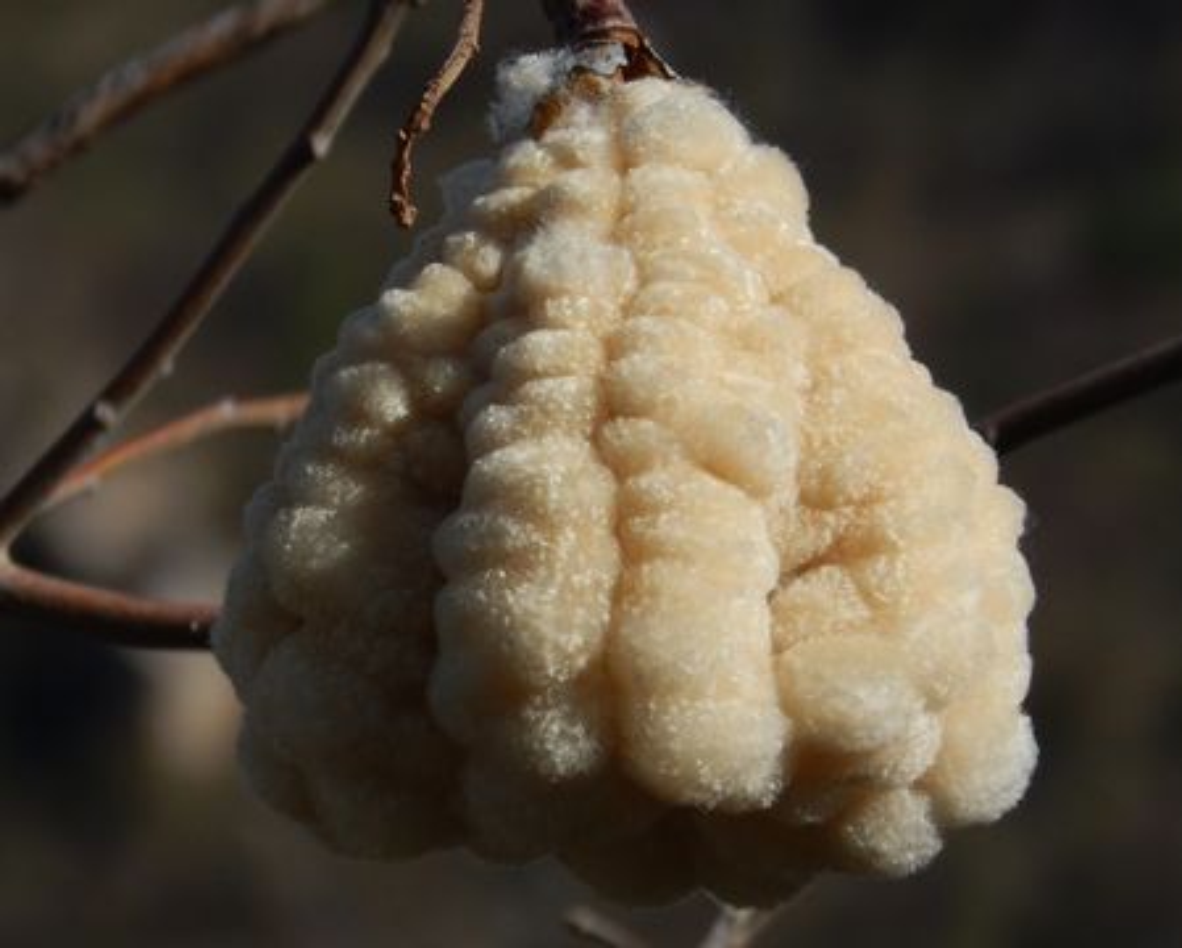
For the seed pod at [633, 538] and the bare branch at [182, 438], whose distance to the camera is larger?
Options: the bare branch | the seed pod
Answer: the bare branch
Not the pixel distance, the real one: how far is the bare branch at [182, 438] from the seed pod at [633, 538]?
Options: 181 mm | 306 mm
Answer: 181 mm
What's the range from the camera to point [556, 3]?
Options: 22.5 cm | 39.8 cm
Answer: 39.8 cm
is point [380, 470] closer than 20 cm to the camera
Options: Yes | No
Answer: No
